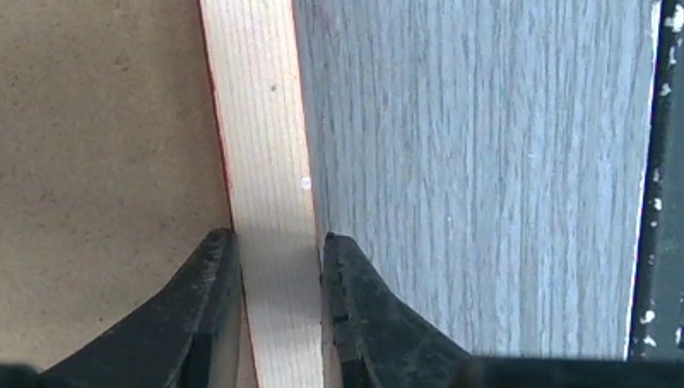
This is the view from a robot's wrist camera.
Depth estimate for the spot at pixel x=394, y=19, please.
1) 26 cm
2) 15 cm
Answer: 2)
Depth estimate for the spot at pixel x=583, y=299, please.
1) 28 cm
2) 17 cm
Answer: 2)
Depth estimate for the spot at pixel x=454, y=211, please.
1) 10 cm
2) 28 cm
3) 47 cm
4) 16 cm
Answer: 4)
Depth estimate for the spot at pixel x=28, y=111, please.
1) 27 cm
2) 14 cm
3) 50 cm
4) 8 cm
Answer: 2)
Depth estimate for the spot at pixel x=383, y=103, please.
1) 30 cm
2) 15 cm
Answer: 2)
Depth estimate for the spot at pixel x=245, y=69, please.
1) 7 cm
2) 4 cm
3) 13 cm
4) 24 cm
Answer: 3)
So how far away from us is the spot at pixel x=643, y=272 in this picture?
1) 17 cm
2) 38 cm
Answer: 1)
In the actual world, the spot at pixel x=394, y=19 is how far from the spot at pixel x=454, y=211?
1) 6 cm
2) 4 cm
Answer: 2)
